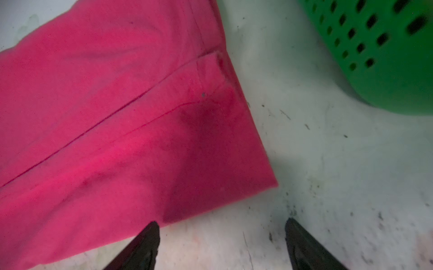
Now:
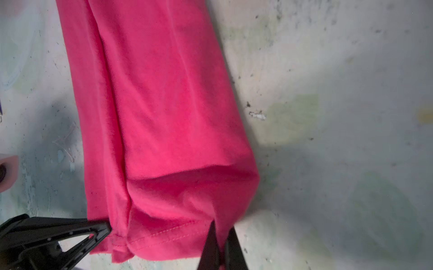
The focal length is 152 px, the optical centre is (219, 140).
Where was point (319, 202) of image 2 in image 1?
out of view
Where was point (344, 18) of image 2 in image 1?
out of view
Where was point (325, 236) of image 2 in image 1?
out of view
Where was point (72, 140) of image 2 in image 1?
out of view
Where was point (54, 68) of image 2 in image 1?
out of view
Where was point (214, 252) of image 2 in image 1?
on the gripper
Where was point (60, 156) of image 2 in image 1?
out of view
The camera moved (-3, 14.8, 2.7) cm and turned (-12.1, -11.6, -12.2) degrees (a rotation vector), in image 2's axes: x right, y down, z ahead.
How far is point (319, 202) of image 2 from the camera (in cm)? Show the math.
Match in image 1: out of view, so can't triangulate
Depth by eye ≈ 9.4 cm
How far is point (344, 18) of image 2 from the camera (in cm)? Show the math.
Match in image 1: out of view, so can't triangulate
Depth by eye ≈ 8.3 cm
